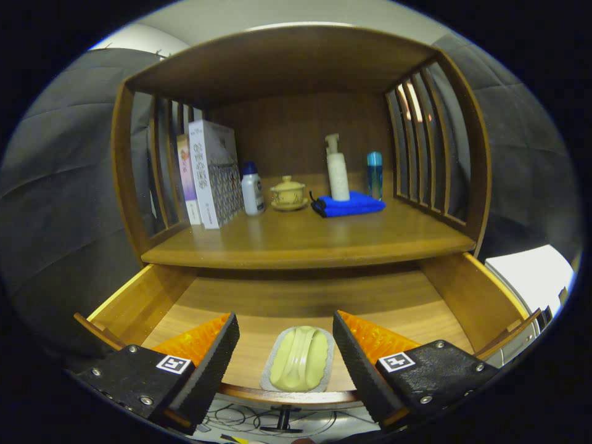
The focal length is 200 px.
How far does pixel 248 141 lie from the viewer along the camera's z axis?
0.52 m

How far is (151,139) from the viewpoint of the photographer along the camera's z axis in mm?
289

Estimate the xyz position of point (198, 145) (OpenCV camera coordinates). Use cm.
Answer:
(-18.1, -16.8, 32.6)

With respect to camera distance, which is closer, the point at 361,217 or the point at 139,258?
the point at 139,258

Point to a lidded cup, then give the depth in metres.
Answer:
[288, 192], 0.437 metres

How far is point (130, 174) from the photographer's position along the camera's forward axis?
24.2 cm

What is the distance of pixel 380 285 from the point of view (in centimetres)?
32.4

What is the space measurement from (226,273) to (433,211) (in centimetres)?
45.3

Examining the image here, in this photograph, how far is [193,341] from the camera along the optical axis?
0.280 feet

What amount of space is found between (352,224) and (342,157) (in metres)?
0.21

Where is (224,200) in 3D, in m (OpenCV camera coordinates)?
(-0.152, -0.054, 0.414)

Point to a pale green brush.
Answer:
(298, 359)

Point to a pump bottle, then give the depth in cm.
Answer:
[337, 169], 45.1 cm

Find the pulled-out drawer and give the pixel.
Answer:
(309, 296)

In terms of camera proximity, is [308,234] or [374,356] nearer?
[374,356]

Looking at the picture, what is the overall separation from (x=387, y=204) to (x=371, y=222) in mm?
158

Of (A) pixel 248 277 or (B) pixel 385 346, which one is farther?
(A) pixel 248 277

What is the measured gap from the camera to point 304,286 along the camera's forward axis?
0.34 metres

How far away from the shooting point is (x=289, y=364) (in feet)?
0.52

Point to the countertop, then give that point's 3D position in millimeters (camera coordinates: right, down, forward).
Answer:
[309,237], at (20, 27, 305)

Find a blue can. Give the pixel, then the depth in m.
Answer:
(375, 174), 0.438 m

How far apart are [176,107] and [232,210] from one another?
13.47 inches

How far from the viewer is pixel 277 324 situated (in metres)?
0.26
